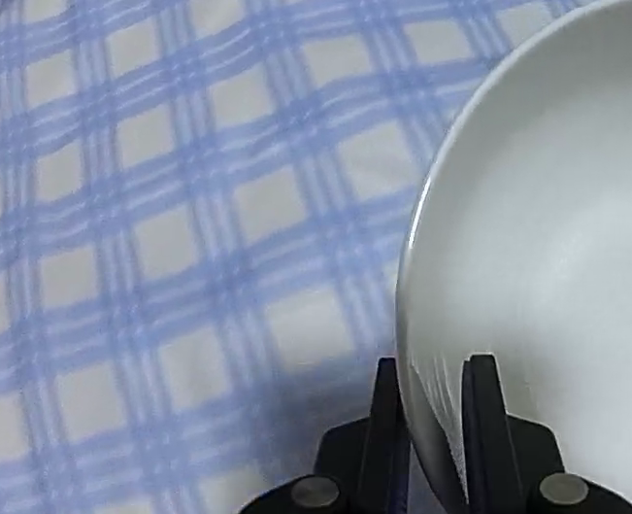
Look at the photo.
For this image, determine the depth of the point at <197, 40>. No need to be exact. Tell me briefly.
29 centimeters, roughly.

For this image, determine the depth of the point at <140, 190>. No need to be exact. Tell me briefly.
27 centimeters, roughly.

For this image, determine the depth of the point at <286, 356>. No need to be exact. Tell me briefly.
23 centimeters, roughly.

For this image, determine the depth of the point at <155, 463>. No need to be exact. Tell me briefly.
23 centimeters, roughly.

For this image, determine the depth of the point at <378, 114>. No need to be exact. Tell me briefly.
26 centimeters, roughly.

